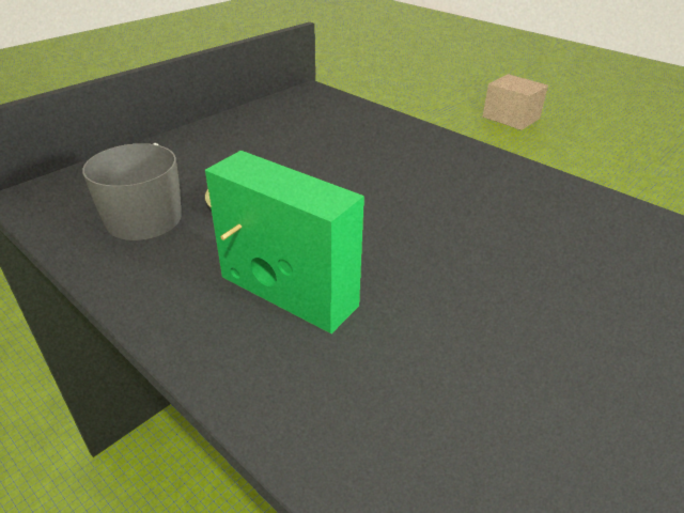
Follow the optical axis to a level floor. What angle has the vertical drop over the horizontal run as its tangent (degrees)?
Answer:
38
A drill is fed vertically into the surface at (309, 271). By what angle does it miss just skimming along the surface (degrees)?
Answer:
0
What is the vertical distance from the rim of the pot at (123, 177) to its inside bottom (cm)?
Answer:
10.7
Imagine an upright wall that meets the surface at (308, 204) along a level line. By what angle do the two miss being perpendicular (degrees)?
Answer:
1
